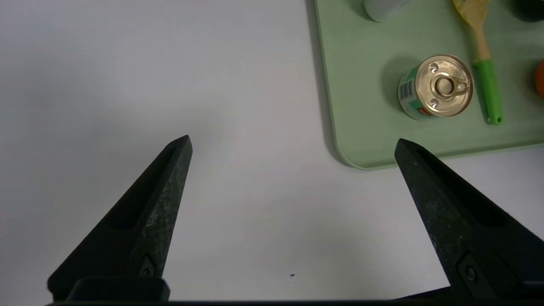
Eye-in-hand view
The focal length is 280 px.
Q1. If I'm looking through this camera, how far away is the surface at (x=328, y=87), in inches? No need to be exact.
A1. 11 inches

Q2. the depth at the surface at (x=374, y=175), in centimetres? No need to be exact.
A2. 30 centimetres

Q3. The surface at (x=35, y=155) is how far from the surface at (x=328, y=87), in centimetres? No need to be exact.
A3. 29 centimetres

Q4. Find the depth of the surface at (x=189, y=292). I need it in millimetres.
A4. 263 millimetres

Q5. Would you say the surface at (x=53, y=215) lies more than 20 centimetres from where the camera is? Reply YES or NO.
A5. YES

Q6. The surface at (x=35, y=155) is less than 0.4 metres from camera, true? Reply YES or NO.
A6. YES

